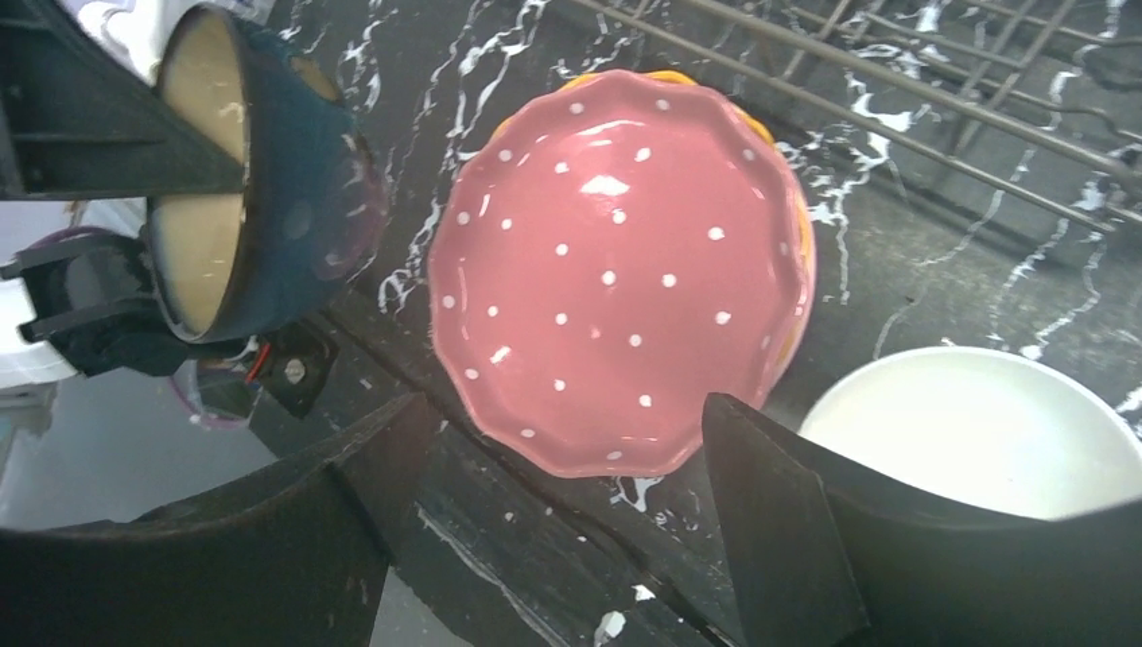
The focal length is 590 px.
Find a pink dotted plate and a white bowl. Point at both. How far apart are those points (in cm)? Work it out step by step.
Pink dotted plate: at (620, 275), depth ~ 29.1 cm
White bowl: at (964, 421), depth ~ 21.3 cm
Difference in the image plane ~ 13.5 cm
Depth difference = 29.1 - 21.3 = 7.8 cm
Distance = sqrt(difference in the image plane**2 + depth difference**2) = sqrt(13.5**2 + 7.8**2) = 15.6 cm
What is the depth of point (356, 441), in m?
0.11
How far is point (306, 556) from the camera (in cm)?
8.3
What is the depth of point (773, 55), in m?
0.31
